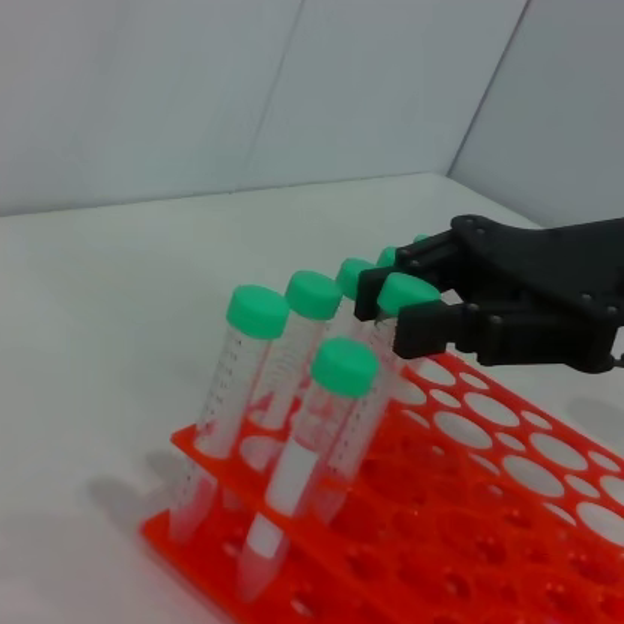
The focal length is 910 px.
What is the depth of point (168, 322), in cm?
53.5
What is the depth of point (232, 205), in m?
0.74
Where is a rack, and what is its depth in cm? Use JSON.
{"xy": [511, 552], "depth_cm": 36.1}
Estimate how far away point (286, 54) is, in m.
0.70
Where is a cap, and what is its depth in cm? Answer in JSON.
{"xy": [409, 292], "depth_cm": 33.7}
